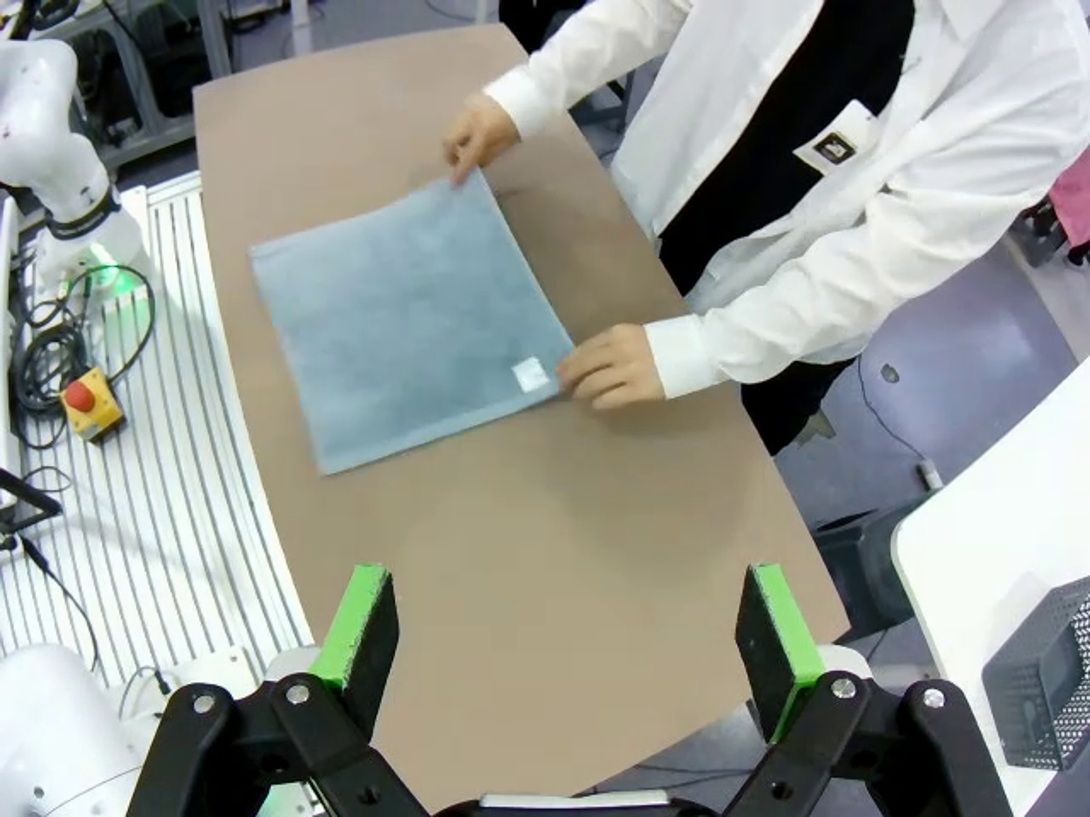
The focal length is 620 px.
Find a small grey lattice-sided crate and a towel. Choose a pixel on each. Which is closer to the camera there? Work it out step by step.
Small grey lattice-sided crate: pixel (1034, 679), depth: about 60.4 cm
Towel: pixel (421, 332), depth: about 74.5 cm
Comparison: 60.4 < 74.5
Answer: small grey lattice-sided crate
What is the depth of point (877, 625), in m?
1.26
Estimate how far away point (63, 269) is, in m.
0.74
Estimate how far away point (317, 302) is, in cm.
73.6
